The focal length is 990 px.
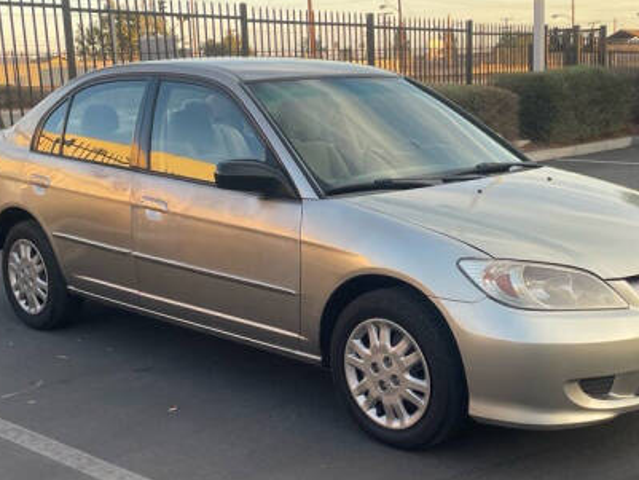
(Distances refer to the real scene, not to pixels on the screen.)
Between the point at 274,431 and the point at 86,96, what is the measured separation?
2.49 m

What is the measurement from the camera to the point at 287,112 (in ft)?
16.0

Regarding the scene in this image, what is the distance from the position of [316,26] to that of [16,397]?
1104cm

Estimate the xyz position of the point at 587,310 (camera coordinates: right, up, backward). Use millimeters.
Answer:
(1042, -273, -3807)

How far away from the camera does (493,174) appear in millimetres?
5012

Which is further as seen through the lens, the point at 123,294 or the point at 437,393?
the point at 123,294

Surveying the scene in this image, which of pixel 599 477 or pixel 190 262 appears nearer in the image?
pixel 599 477

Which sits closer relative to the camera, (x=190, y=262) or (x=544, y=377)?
(x=544, y=377)

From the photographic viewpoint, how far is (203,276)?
4.88 meters

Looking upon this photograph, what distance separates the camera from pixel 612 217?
14.6ft

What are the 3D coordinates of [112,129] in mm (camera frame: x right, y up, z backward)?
(-1139, 603, -5539)

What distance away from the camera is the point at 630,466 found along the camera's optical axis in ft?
13.0

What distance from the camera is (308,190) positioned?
4492 millimetres

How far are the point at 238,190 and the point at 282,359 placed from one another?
124 centimetres

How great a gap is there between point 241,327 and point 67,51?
8.66 m

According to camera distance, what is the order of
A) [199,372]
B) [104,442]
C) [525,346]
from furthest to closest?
1. [199,372]
2. [104,442]
3. [525,346]

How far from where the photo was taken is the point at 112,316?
6421 millimetres

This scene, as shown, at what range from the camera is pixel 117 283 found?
5.43m

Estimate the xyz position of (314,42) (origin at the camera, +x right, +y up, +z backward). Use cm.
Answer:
(-7, 301, -1526)

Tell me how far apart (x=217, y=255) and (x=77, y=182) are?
1.26 m

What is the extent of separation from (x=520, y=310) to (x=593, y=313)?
295 millimetres

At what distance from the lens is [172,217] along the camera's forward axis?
5000 mm

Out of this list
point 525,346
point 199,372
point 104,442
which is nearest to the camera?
point 525,346
